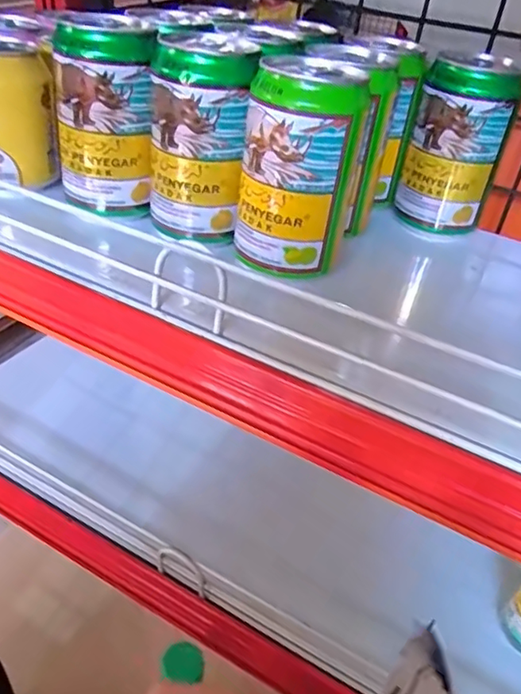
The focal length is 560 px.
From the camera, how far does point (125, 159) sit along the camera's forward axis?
35.0cm

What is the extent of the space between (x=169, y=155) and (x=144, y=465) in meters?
0.318

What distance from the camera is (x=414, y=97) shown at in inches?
15.16

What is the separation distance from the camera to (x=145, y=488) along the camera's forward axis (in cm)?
52.2

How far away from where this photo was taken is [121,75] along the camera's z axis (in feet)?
1.056

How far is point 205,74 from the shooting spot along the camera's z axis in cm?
30.6

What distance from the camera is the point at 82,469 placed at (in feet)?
1.758

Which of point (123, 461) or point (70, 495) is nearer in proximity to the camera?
point (70, 495)

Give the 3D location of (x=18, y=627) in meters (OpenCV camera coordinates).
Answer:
(-0.276, 0.321, 0.641)

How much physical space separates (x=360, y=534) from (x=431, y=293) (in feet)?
0.669

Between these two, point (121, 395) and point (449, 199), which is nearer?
point (449, 199)

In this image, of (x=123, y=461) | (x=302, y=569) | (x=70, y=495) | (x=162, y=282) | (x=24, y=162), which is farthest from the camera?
(x=123, y=461)

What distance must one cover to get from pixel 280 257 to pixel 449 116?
5.94 inches

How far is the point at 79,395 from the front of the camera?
595mm

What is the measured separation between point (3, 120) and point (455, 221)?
31.3 cm

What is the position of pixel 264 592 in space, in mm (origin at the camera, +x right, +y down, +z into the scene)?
(3, 186, 428)

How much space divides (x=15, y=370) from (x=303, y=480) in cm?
33.5

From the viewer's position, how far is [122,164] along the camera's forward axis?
351 mm

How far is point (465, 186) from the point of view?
0.385m

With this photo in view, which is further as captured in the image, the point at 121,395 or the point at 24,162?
the point at 121,395

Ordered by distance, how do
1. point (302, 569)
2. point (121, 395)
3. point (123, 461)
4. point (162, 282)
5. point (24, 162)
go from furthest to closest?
point (121, 395) > point (123, 461) > point (302, 569) > point (24, 162) > point (162, 282)

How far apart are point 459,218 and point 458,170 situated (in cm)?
3.5

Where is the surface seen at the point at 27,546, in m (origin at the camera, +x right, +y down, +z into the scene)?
(-0.302, 0.259, 0.727)
